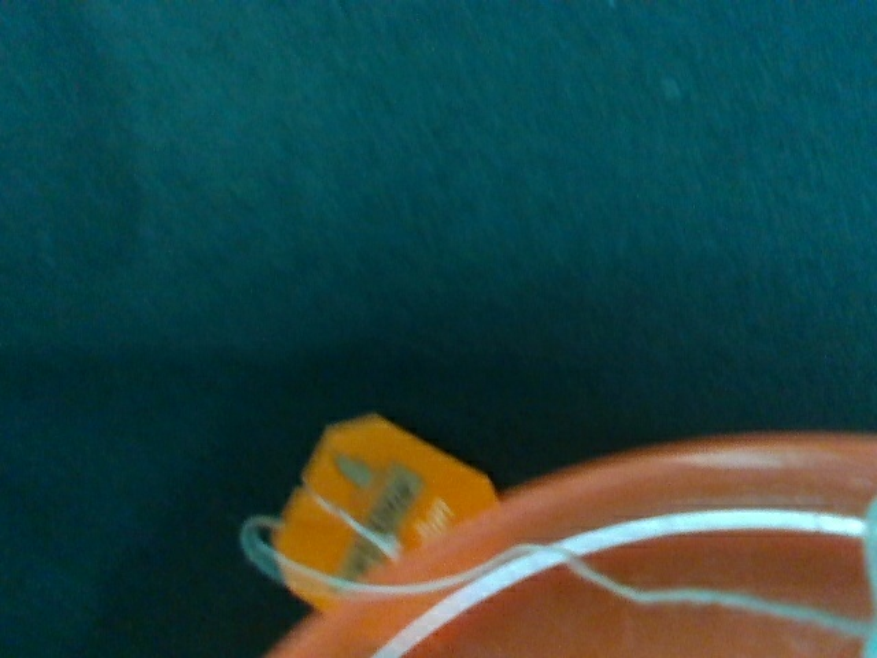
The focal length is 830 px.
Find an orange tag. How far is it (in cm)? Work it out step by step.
Pixel: (406, 490)
Edge pixels: (348, 578), (424, 442)
Apparent size = sqrt((424 - 348)^2 + (578 - 442)^2) = 156 px
Actual size ≈ 2.3 cm
Distance from the camera = focal length * actual size / apparent size = 830 * 2.3 / 156 = 12.2 cm
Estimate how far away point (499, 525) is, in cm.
10.5
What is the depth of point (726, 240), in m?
0.120
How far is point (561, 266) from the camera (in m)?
0.121
